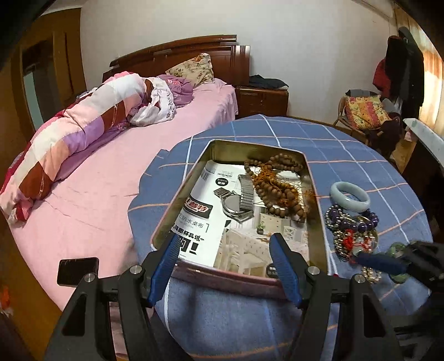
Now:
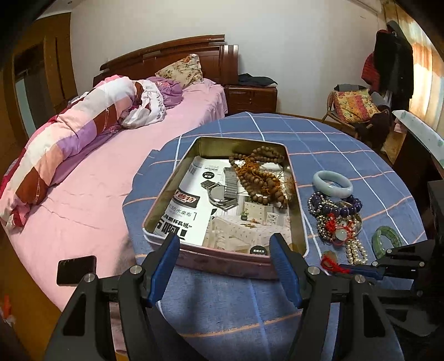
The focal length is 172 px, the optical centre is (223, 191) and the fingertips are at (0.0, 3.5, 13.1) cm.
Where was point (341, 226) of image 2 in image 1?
[359, 243]
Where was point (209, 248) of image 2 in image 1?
[223, 267]
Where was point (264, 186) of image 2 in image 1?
[282, 198]
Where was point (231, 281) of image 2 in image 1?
[245, 301]
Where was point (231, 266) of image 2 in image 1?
[245, 286]
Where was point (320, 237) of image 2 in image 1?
[337, 253]
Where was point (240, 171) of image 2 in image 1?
[256, 179]
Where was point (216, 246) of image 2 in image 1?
[230, 262]
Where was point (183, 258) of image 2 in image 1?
[194, 275]
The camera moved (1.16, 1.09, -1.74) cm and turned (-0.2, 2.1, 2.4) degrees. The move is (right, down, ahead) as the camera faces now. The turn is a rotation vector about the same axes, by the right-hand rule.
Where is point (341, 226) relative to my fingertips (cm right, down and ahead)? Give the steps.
Same point in image 1: (359, 243)
Lens distortion: too large to triangulate
Estimated depth ≈ 17.1 cm
Right of the camera ≈ 14.5 cm
Down from the camera ≈ 4.3 cm
Offset = (right, down, depth) - fingertips = (14.5, 4.3, 17.1) - (0.0, 3.5, 13.1) = (14.5, 0.8, 4.0) cm
If I closed now, would that point be between the fingertips? no
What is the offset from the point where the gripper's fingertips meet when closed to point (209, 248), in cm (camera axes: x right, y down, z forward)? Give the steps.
Same point in image 1: (223, 267)
Lens distortion: too large to triangulate
Estimated depth ≈ 12.7 cm
Right of the camera ≈ -1.0 cm
Down from the camera ≈ 4.4 cm
Offset = (right, down, depth) - fingertips = (-1.0, 4.4, 12.7) - (0.0, 3.5, 13.1) = (-1.0, 0.9, -0.4) cm
If I closed now, would that point be between the fingertips? yes
